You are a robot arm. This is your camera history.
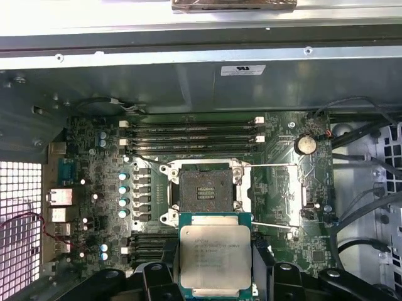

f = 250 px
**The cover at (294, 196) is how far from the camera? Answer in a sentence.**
From the lens, the cover at (294, 196) is about 27.2 centimetres away.

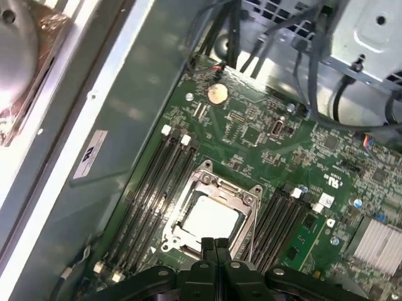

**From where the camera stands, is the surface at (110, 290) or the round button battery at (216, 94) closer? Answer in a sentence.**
Looking at the surface at (110, 290) and the round button battery at (216, 94), the camera sits closer to the surface at (110, 290).

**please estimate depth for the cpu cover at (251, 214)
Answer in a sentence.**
From the viewpoint of this photo, the cpu cover at (251, 214) is 24.6 centimetres away.

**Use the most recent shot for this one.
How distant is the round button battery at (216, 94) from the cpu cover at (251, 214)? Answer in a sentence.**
The vector from the cpu cover at (251, 214) to the round button battery at (216, 94) has a length of 12.2 centimetres.

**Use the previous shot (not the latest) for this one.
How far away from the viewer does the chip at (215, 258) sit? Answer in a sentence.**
From the lens, the chip at (215, 258) is about 15.1 centimetres away.

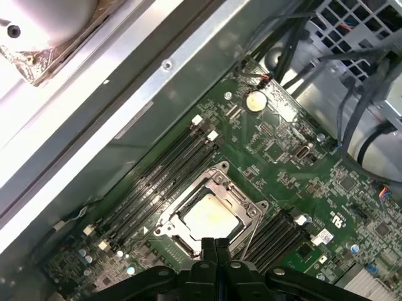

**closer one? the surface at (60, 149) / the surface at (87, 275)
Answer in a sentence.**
Of the two, the surface at (60, 149) and the surface at (87, 275), the one nearest the camera is the surface at (60, 149).

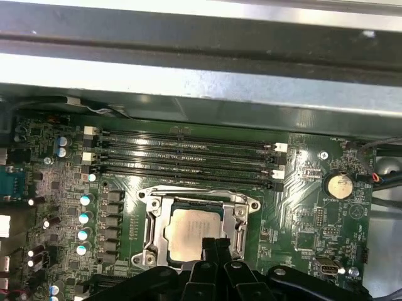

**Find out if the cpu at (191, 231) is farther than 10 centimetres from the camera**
yes

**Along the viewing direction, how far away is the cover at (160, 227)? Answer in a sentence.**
From the lens, the cover at (160, 227) is about 20.2 centimetres away.

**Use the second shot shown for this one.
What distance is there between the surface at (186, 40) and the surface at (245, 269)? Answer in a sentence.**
The segment joining the surface at (186, 40) and the surface at (245, 269) has a length of 18.1 centimetres.

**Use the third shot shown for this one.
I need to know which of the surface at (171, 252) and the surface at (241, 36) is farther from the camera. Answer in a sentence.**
Between the surface at (171, 252) and the surface at (241, 36), the object deeper in the scene is the surface at (171, 252).

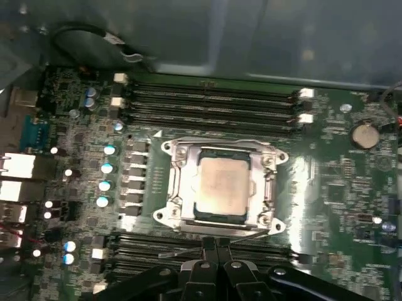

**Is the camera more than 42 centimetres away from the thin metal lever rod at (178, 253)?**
no

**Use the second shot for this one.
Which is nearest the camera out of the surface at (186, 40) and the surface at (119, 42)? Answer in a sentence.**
Between the surface at (186, 40) and the surface at (119, 42), the one more in the foreground is the surface at (119, 42).

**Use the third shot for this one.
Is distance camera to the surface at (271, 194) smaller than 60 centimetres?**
yes

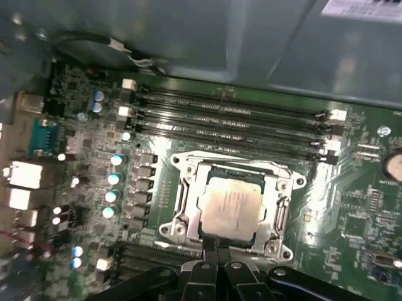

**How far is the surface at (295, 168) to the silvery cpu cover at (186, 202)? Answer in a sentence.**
The estimated distance from the silvery cpu cover at (186, 202) to the surface at (295, 168) is 8.5 centimetres.

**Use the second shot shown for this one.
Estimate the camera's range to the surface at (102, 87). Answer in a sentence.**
Seen from the camera, the surface at (102, 87) lies at a depth of 10.0 centimetres.

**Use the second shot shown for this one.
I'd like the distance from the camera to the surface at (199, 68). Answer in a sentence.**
Looking through the camera, the surface at (199, 68) is about 24.6 centimetres away.

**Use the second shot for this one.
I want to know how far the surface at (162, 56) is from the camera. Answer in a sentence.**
The surface at (162, 56) lies at roughly 17.4 centimetres from the camera.

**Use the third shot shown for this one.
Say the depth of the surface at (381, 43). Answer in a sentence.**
By my estimate, the surface at (381, 43) is 19.9 centimetres from the camera.

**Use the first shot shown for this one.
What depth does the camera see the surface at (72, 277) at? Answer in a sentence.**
The estimated depth of the surface at (72, 277) from the camera is 26.6 centimetres.

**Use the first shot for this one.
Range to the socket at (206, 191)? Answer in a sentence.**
The socket at (206, 191) appears at a camera distance of 27.4 centimetres.

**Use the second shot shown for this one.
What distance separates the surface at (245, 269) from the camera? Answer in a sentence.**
The image puts the surface at (245, 269) at a depth of 10.8 centimetres.

